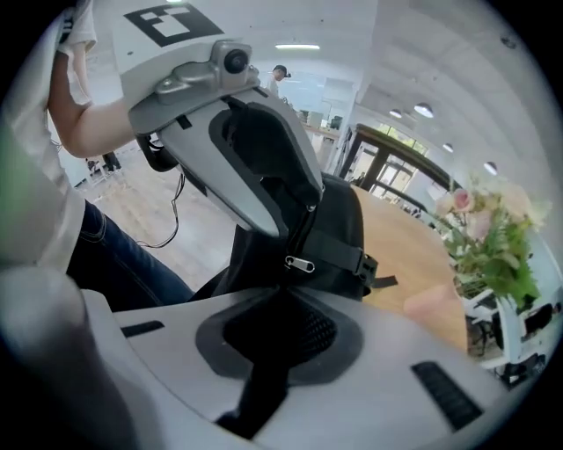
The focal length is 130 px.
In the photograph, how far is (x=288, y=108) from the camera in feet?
0.352

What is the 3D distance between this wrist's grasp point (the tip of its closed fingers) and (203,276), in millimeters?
1131

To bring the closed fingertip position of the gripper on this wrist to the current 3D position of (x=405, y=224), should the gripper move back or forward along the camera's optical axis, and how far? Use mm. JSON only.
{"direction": "forward", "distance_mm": 333}

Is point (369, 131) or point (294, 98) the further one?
point (294, 98)

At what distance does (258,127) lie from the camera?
0.107 metres

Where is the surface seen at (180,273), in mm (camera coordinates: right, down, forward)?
(-867, 438, 923)

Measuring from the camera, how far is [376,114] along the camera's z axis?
338.2 cm

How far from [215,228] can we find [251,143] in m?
1.354

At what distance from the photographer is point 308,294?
2.90 inches

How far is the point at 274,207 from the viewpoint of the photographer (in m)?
0.096

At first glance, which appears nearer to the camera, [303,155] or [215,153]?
[215,153]

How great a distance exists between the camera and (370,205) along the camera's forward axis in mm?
484

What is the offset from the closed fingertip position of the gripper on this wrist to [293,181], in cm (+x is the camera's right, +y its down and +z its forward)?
(1.7, -9.1, 1.3)

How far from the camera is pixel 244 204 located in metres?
0.087

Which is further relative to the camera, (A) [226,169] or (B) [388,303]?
(B) [388,303]

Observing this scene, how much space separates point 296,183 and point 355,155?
2.195ft

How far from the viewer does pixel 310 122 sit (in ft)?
6.109

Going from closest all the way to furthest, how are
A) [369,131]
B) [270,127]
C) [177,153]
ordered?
[177,153] → [270,127] → [369,131]

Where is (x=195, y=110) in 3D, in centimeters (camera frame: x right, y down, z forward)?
(-6.7, -8.6, 7.2)

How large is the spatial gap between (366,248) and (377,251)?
3.9cm

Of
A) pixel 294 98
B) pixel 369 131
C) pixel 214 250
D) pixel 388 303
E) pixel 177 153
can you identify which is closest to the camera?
pixel 177 153

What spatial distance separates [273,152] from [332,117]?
528.9cm

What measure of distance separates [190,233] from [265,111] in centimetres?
146.8

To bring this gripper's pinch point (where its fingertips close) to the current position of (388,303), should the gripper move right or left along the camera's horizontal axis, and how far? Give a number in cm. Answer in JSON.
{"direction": "right", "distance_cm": 23.8}

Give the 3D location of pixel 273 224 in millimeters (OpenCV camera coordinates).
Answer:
(-7, 2, 94)

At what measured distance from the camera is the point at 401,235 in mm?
387

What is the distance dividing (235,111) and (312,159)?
0.082 m
